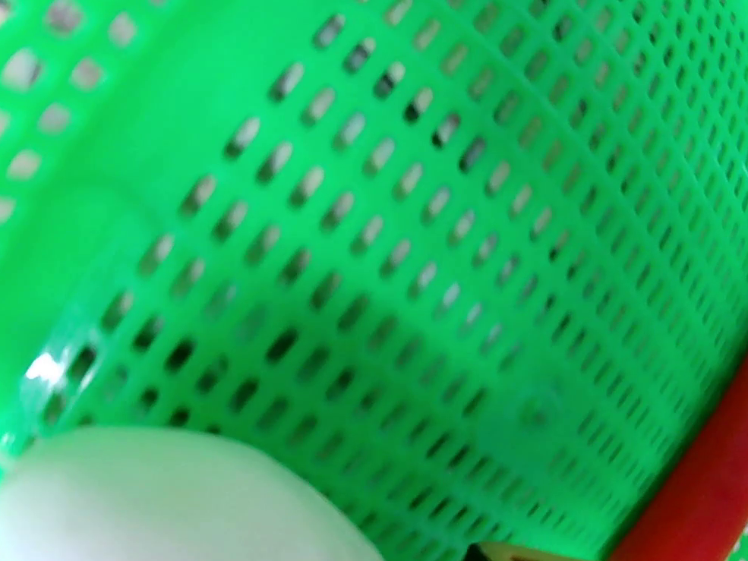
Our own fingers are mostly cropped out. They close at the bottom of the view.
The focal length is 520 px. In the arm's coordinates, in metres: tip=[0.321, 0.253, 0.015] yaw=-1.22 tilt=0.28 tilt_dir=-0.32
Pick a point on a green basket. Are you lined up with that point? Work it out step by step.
Green basket: at (467, 193)
Going straight down, the gripper lands at: (302, 512)
Error right in the image ~ 0.031 m
Error up in the image ~ 0.063 m
Image right, in the arm's axes = (cos(yaw), sin(yaw)) = (cos(-1.22), sin(-1.22)) = (0.344, -0.939)
Image up, in the arm's axes = (-sin(yaw), cos(yaw)) = (0.939, 0.344)
Move = error right * image right + error up * image up = 0.031 * (0.344, -0.939) + 0.063 * (0.939, 0.344) = (0.070, -0.007) m
Target = tip + move = (0.321, 0.253) + (0.070, -0.007) = (0.391, 0.246) m
Distance to move = sqrt(0.070**2 + (-0.007)**2) = 0.070 m
Lined up (within 0.02 m)? 0.070 >= 0.02, so no
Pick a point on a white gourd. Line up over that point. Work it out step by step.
White gourd: at (127, 498)
Going straight down, the gripper lands at: (302, 512)
Error right in the image ~ -0.028 m
Error up in the image ~ 0.029 m
Image right, in the arm's axes = (cos(yaw), sin(yaw)) = (cos(-1.22), sin(-1.22)) = (0.344, -0.939)
Image up, in the arm's axes = (-sin(yaw), cos(yaw)) = (0.939, 0.344)
Move = error right * image right + error up * image up = -0.028 * (0.344, -0.939) + 0.029 * (0.939, 0.344) = (0.018, 0.036) m
Target = tip + move = (0.321, 0.253) + (0.018, 0.036) = (0.339, 0.289) m
Distance to move = sqrt(0.018**2 + 0.036**2) = 0.040 m
Already lined up (within 0.02 m)? 0.040 >= 0.02, so no
